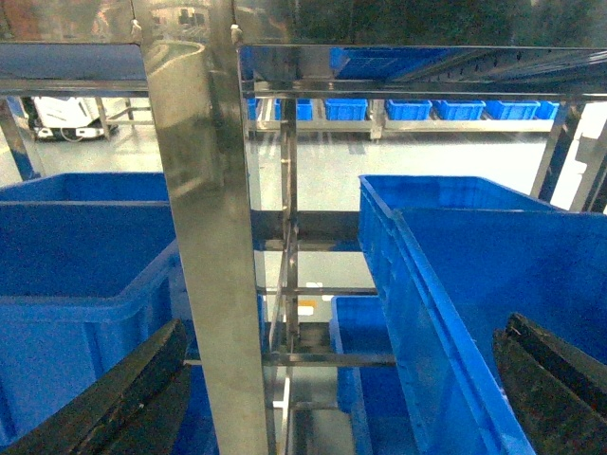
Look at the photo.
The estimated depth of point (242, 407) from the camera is 25 cm.
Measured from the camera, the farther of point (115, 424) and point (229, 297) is point (229, 297).
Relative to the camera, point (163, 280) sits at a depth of 39 cm.
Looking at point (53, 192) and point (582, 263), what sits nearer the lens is point (582, 263).
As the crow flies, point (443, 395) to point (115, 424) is 30 cm.
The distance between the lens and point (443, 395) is 32 cm.
